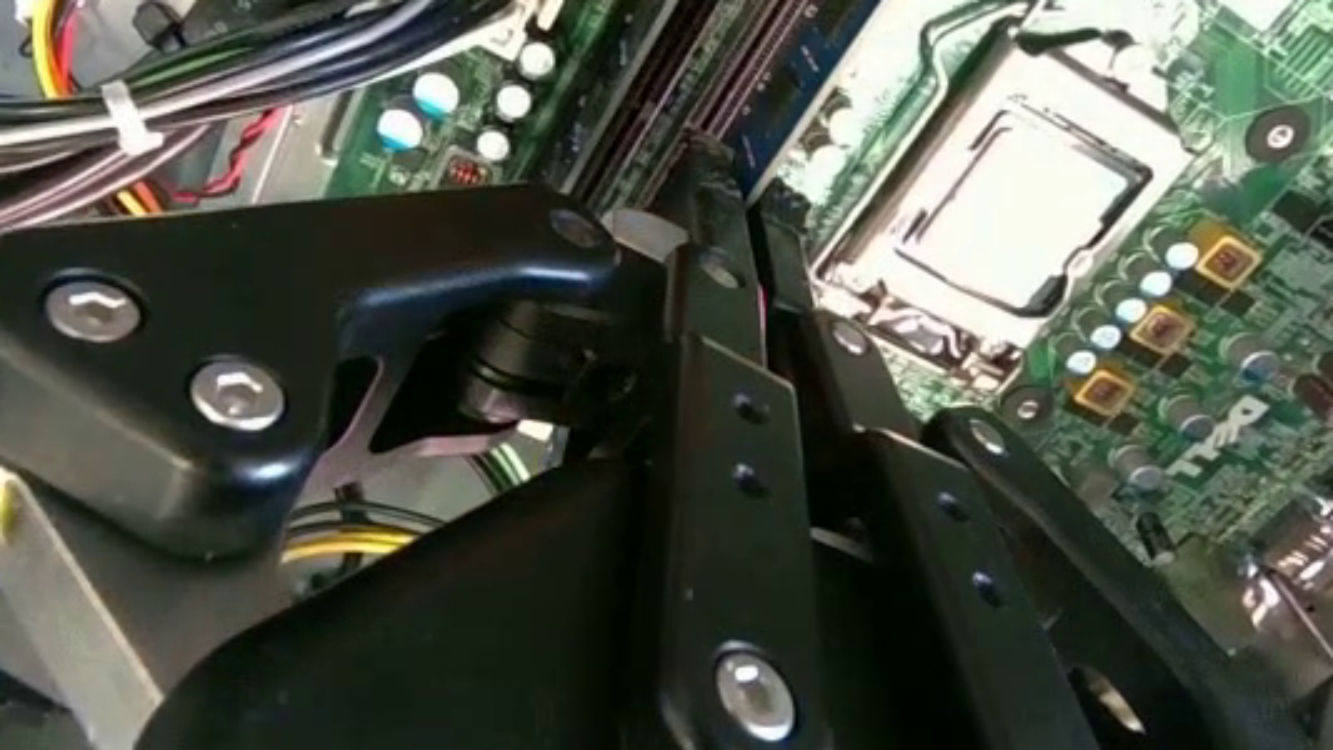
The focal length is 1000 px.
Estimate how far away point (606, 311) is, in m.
0.113
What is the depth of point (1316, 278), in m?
0.204
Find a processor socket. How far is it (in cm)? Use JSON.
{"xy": [1039, 163], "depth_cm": 18.4}
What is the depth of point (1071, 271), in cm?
19.6
